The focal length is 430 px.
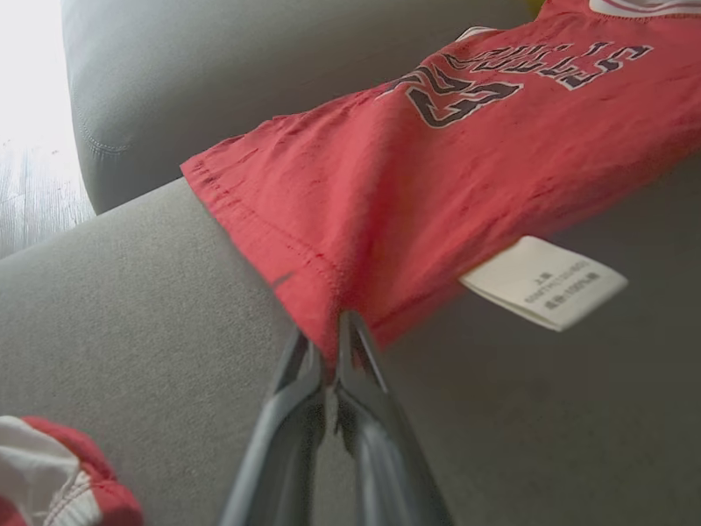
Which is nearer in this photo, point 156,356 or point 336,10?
point 156,356

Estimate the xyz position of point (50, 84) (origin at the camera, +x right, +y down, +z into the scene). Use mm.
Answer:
(-972, -579, 1303)

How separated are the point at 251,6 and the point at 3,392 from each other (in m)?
0.486

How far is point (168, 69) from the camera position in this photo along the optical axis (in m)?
0.447

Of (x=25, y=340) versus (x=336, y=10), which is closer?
(x=25, y=340)

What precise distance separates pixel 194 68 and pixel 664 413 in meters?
0.476

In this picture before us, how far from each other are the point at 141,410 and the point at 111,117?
36.8 centimetres

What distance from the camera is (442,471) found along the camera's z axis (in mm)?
154

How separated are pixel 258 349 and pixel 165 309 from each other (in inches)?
2.35

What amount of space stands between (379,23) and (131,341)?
0.429 m

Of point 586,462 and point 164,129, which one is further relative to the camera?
point 164,129

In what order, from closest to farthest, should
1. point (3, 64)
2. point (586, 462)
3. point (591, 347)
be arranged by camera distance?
point (586, 462) < point (591, 347) < point (3, 64)

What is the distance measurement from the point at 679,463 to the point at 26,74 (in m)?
1.887

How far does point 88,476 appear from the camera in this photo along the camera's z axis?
0.481 ft

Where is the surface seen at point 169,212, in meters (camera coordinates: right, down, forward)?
(-0.116, -0.032, 0.269)

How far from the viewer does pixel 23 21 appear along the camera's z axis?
1736mm

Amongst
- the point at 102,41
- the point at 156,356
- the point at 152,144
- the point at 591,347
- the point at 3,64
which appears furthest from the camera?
the point at 3,64

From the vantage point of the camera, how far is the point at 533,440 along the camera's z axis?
0.156 metres

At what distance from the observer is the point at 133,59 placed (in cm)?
47.3

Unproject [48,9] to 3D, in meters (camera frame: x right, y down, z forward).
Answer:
(-1.348, -1.137, 1.773)

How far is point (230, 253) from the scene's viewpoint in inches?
9.23

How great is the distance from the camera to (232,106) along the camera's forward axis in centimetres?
43.7

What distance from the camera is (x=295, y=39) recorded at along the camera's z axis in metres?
0.456
